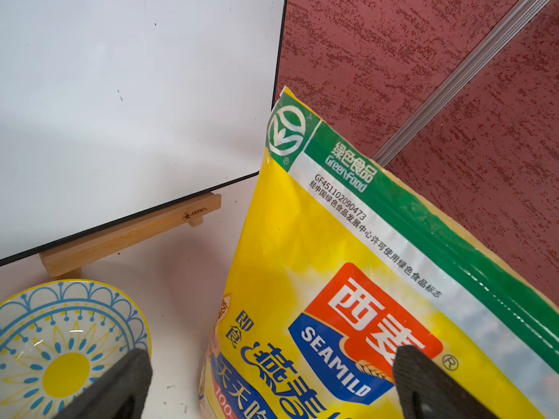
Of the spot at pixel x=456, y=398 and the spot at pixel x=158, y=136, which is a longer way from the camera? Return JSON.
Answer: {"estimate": "spot at pixel x=158, y=136"}
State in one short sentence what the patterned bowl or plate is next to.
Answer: The patterned bowl or plate is next to a large yellow food bag.
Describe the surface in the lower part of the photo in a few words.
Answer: a plain, light-coloured surface
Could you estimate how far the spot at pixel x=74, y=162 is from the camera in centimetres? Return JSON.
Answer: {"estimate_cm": 21.4}
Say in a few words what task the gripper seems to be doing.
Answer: reaching for or handling a bag of oatmeal
